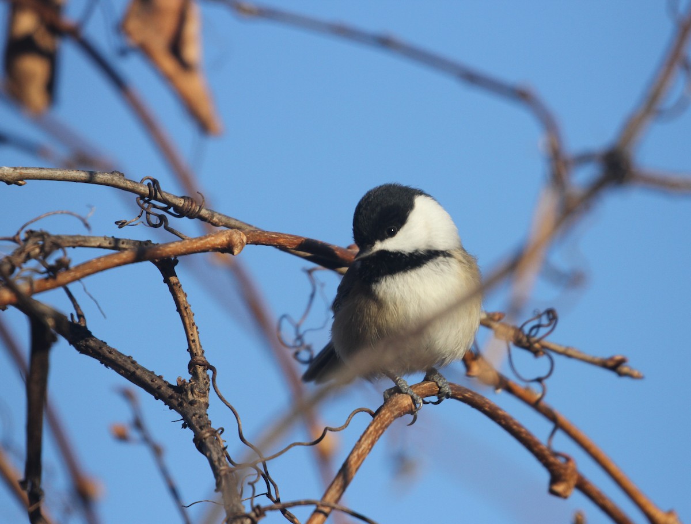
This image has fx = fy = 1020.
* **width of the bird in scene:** 6.2 centimeters
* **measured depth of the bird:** 43.2 centimeters
